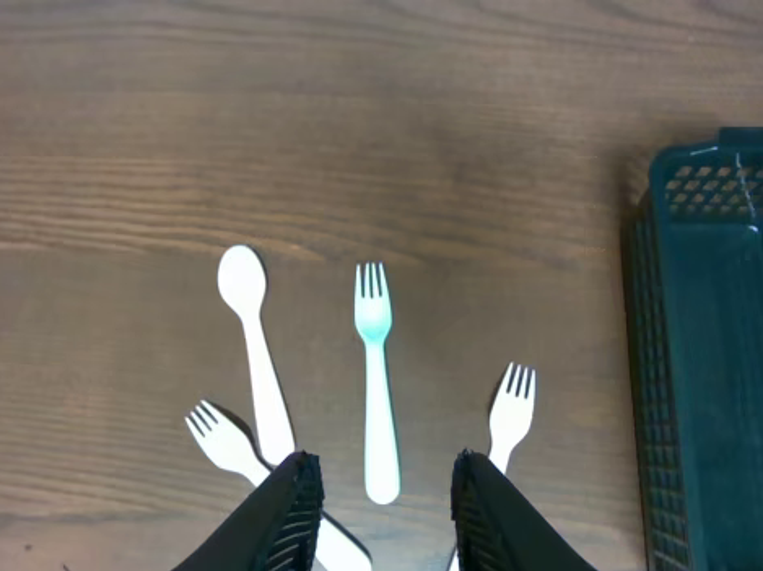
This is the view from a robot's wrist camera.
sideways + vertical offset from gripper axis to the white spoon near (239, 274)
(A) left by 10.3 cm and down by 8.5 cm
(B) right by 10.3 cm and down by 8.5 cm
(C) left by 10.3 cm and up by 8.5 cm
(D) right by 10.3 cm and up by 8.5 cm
(A)
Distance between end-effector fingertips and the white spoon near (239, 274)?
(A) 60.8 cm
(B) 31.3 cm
(B)
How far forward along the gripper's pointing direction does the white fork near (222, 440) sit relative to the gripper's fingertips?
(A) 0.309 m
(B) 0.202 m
(B)
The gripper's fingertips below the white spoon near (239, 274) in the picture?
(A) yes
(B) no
(A)
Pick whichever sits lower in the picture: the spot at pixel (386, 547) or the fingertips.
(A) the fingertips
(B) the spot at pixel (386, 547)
(B)
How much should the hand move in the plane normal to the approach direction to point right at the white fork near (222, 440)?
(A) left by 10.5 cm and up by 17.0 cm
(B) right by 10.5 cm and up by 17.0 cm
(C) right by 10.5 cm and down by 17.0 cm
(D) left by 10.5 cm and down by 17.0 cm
(D)
